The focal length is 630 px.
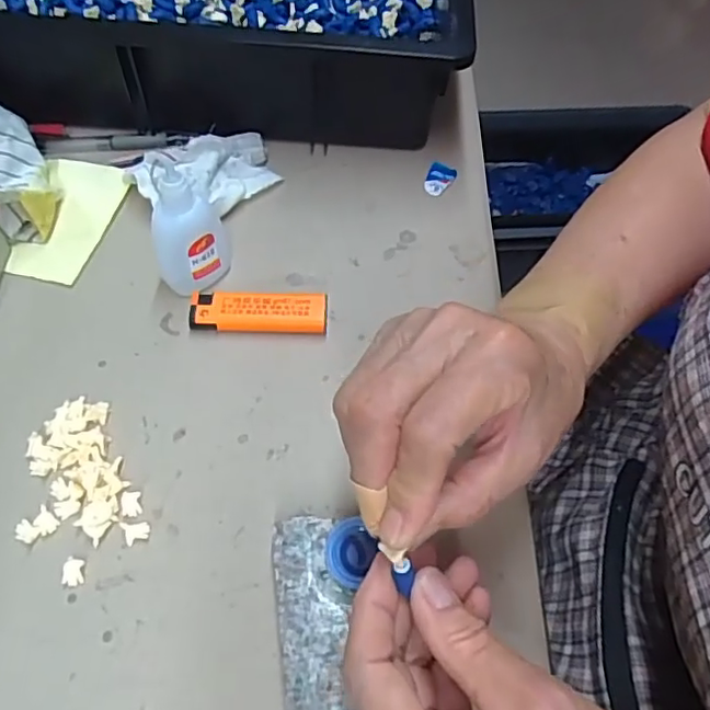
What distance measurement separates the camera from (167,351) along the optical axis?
0.368 meters

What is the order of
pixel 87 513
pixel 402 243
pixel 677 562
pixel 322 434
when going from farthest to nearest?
pixel 402 243, pixel 322 434, pixel 87 513, pixel 677 562

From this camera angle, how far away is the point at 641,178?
360 millimetres

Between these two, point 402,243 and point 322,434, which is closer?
point 322,434

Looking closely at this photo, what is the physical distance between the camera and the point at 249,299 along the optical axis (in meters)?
0.372

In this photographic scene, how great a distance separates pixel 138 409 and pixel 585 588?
264 millimetres

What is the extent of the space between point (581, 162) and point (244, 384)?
96.8cm

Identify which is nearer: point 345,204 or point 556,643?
point 556,643

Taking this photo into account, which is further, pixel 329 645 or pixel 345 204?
pixel 345 204

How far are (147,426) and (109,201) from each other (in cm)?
17.2

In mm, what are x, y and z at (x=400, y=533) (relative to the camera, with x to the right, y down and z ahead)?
(15, 61, 227)

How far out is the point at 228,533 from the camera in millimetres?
316

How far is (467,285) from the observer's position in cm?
39.8

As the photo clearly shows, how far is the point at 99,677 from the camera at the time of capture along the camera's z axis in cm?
28.1

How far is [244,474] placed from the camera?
331mm

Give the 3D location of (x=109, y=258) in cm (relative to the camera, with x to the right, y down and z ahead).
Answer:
(-15.9, -6.3, 39.8)

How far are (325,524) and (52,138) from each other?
347mm

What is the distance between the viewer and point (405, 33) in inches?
18.94

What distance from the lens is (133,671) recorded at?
0.284m

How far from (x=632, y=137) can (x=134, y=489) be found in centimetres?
110.7

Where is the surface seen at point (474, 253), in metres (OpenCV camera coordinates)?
(0.078, -0.067, 0.410)

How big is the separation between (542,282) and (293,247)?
0.544ft

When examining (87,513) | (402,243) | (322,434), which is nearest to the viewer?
(87,513)
